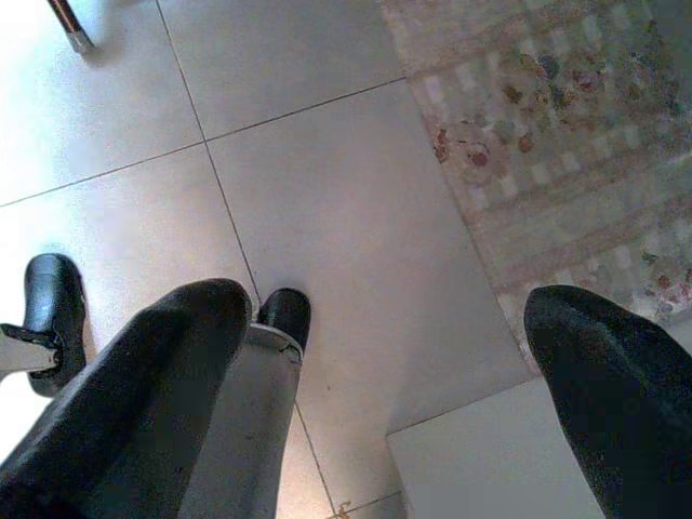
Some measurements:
Query: How far does the spot at [625, 144] sit from the spot at [188, 178]?
(1) 26.1 in (2) 17.0 in
Result: 1
Query: Please tell me the depth of the patterned mat at [561, 142] as seen from the camera.
(1) 48.0 in (2) 7.6 in (3) 14.1 in (4) 26.0 in
Result: 4
Query: In this picture, how far from the camera is the spot at [513, 210]?
(1) 25.9 in (2) 55.5 in (3) 119.0 in
Result: 1
